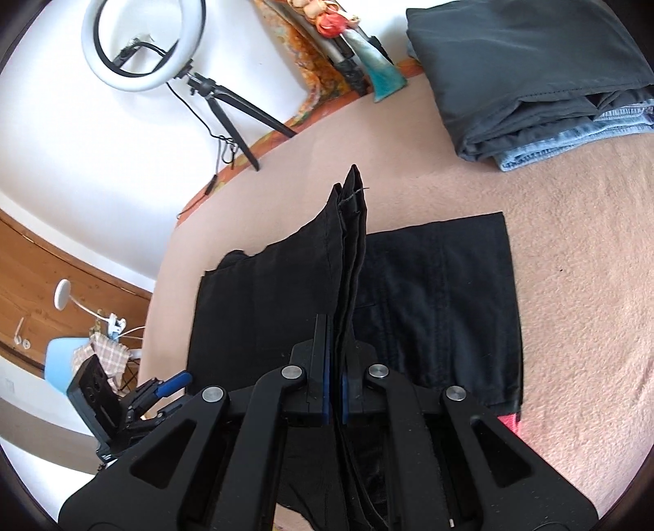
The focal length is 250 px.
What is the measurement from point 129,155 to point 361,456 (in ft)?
2.324

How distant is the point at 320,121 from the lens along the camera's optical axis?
13.22 inches

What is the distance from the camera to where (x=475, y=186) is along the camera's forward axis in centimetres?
16.5

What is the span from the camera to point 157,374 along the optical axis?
357 mm

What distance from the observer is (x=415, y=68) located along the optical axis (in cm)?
26.9

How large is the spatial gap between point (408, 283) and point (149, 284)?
71.19 inches

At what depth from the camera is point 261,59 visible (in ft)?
0.998

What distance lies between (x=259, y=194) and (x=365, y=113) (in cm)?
18.6

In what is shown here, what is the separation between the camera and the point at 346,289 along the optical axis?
0.116m

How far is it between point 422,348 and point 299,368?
91mm

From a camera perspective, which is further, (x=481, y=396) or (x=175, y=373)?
(x=175, y=373)

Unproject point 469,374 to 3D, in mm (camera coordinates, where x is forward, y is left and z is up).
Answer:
(118, -83, -70)

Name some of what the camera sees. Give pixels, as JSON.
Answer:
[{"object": "tripod", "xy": [142, 45]}, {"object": "leg hems", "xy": [352, 192]}]

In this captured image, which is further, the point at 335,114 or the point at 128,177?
the point at 128,177

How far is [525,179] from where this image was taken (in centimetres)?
14.0

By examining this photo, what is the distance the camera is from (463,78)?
13.4 centimetres

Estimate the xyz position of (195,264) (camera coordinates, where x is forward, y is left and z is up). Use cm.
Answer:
(39.4, 22.7, -1.7)

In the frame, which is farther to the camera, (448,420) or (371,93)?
(371,93)
